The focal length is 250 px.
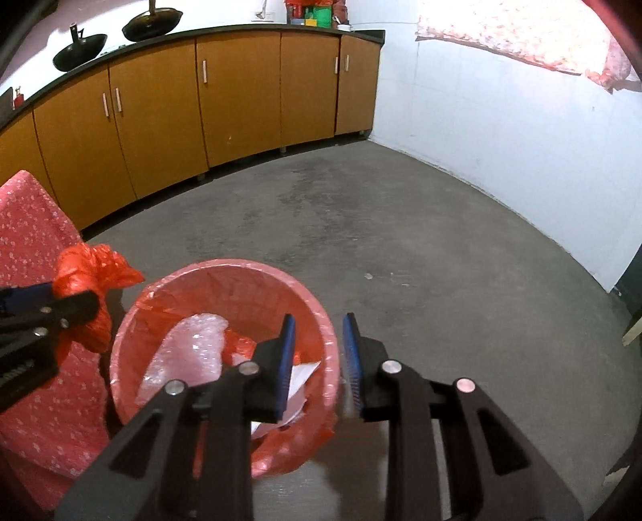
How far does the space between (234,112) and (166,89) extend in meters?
0.359

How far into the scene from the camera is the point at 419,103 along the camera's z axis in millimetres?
1205

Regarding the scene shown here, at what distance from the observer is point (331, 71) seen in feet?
3.560

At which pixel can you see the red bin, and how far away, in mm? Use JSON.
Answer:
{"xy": [225, 265], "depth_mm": 321}

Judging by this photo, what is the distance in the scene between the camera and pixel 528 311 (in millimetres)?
582

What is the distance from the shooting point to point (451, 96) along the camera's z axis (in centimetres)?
102.1

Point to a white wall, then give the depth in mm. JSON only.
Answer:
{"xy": [502, 140], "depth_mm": 933}

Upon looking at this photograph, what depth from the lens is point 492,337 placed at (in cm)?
52.9

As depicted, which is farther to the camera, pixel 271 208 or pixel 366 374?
pixel 271 208

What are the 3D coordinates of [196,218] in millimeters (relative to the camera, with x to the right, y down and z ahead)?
(-484, -173, 879)

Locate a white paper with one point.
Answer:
[301,375]

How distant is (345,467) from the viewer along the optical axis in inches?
13.25

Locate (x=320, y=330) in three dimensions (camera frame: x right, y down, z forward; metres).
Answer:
(0.001, 0.075, 0.262)

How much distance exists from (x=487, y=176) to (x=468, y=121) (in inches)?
13.35

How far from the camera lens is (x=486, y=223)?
3.054 ft

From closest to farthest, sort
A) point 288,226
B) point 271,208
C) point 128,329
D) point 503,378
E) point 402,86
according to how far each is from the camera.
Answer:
point 128,329
point 503,378
point 288,226
point 271,208
point 402,86

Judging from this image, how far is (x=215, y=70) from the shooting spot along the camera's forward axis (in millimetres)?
751

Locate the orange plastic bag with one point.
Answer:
(86,273)

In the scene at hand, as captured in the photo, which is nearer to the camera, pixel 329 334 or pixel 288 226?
pixel 329 334

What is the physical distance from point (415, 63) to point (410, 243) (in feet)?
3.963

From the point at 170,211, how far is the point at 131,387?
0.906 metres
